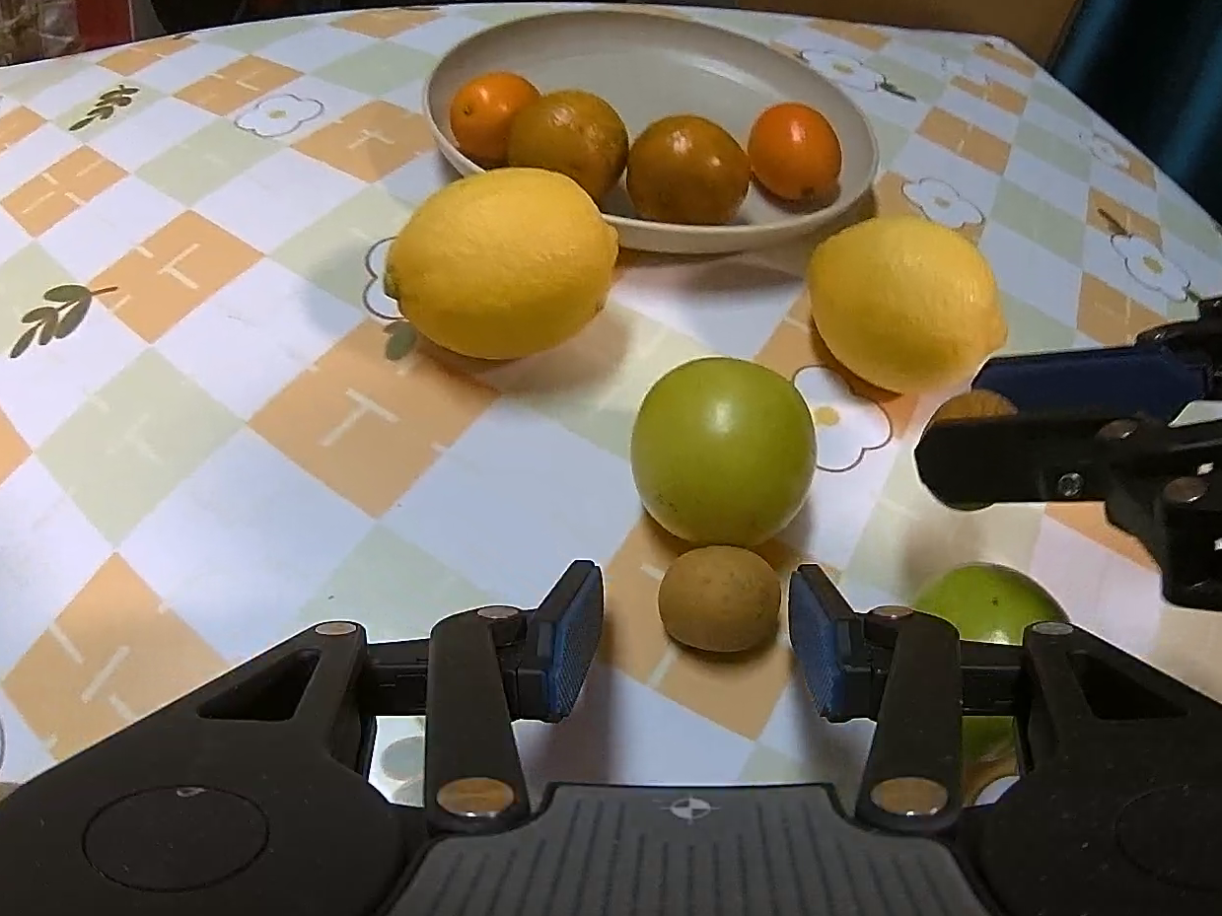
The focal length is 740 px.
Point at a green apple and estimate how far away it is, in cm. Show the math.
Pixel: (722, 430)
Endpoints: (630, 452), (816, 452)
Size in the image = 816 − 630 = 186 px
Actual size ≈ 4.5 cm
Distance from the camera = focal length × actual size / size in the image = 740 × 4.5 / 186 = 17.9 cm
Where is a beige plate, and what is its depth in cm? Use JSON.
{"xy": [657, 65], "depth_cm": 35.3}
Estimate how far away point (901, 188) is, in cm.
33.7
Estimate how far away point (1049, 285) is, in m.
0.312
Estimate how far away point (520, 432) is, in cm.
20.8
